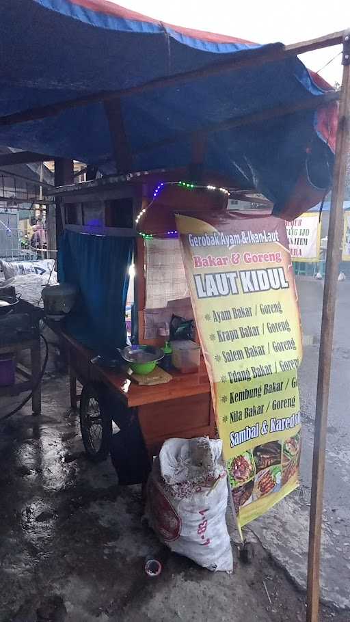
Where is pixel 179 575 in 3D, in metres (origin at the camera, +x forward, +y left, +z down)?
(3.12, -0.03, 2.01)

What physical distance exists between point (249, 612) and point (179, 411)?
5.19 ft

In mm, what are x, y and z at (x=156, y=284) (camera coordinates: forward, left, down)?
(3783, 173, -248)

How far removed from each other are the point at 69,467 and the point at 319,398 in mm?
3110

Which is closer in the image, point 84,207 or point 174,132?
point 174,132

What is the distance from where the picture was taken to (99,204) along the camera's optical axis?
15.0 feet

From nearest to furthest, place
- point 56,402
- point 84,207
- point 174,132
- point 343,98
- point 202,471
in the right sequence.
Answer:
point 343,98 → point 202,471 → point 174,132 → point 84,207 → point 56,402

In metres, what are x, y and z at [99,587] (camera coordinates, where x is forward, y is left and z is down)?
(3.04, 0.56, 2.04)

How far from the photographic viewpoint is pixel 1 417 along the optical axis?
5.48 meters

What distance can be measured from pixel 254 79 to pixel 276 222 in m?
1.16

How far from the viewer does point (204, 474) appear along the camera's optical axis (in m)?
3.09

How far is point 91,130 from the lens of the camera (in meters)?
4.50

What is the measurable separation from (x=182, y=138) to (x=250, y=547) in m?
3.66

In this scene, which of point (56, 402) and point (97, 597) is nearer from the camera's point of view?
point (97, 597)

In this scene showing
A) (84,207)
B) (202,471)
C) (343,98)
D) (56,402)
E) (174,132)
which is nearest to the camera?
(343,98)

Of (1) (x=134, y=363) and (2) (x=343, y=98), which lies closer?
(2) (x=343, y=98)

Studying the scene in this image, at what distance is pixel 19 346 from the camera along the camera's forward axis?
511 cm

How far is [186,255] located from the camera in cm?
294

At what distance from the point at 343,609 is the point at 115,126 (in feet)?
14.4

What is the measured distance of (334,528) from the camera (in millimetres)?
3646

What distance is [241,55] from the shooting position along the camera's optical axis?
2162mm

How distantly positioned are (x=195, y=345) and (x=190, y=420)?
0.78m

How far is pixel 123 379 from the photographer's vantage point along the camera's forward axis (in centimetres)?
356
